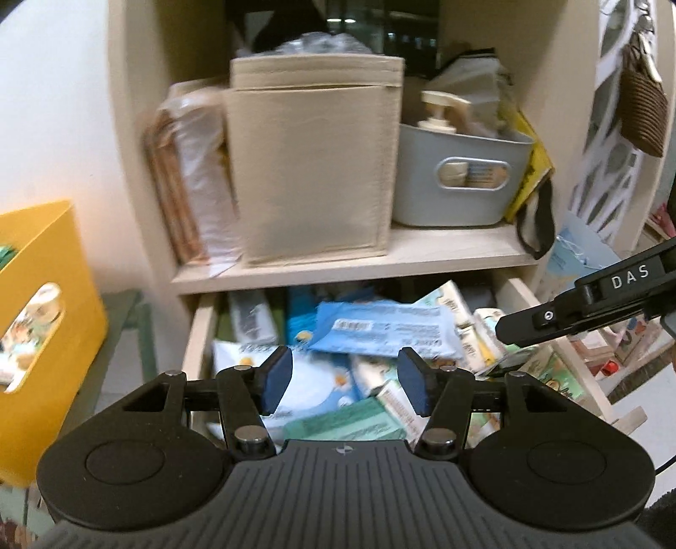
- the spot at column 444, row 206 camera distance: 30.5 cm
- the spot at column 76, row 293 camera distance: 15.9 cm
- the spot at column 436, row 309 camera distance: 27.1 cm
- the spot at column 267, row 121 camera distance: 18.7 cm
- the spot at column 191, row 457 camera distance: 5.3 cm
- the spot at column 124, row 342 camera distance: 22.7 cm
